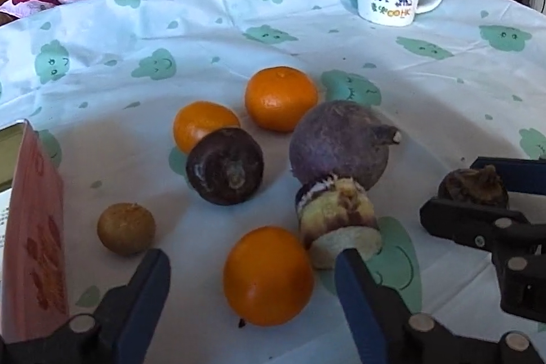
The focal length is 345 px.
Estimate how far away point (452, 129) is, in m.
0.210
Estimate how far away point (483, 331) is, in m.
0.110
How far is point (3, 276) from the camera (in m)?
0.093
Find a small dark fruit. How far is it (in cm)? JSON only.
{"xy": [225, 167], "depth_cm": 16.6}
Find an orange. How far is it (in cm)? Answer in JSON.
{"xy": [269, 275], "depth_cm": 11.4}
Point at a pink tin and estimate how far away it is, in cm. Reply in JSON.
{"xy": [33, 212], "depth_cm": 13.8}
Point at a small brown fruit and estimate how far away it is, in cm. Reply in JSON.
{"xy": [126, 229], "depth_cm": 14.6}
